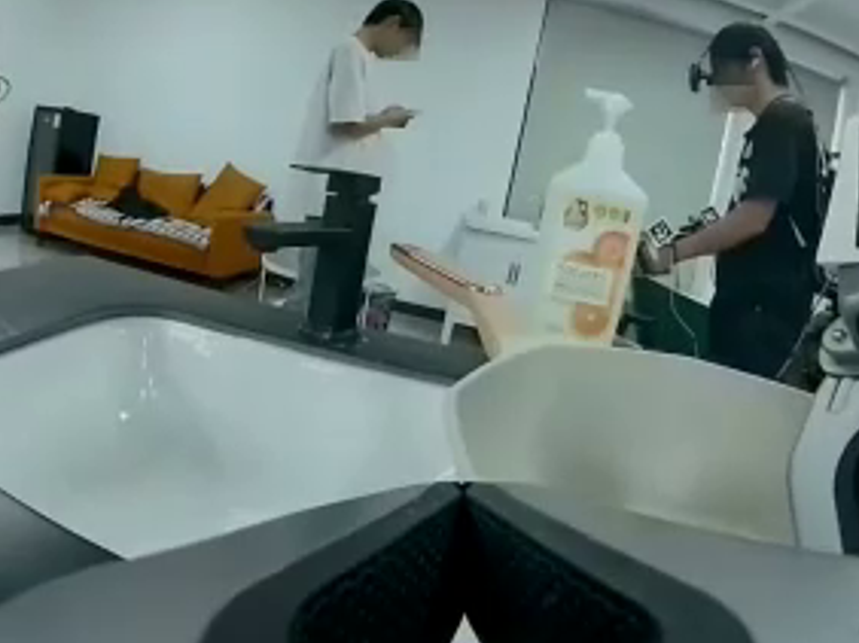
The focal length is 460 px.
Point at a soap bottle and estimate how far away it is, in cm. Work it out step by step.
Location: (595, 208)
Opposite edges: (543, 209), (643, 224)
Apparent size = √((643 − 543)² + (224 − 209)²) = 101 px
Real size ≈ 9.6 cm
Distance = focal length × real size / apparent size = 460 × 9.6 / 101 = 43.7 cm
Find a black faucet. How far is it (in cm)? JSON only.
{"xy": [339, 236], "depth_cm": 44.4}
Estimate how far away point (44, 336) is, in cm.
32.6
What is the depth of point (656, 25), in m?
3.08
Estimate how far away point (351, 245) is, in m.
0.46
